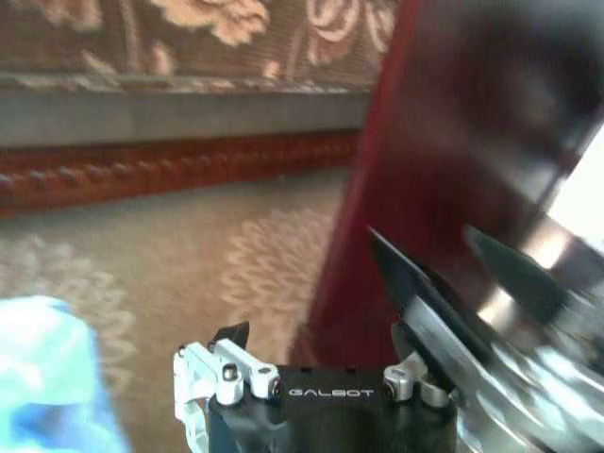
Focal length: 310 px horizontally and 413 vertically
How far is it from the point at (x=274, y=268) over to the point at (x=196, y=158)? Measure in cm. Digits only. 24.4
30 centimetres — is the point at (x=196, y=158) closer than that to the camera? Nope.
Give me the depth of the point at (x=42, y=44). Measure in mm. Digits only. 366
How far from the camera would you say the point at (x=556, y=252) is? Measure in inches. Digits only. 39.6
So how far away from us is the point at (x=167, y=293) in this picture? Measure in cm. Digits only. 57.9
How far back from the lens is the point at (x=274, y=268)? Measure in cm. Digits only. 69.5
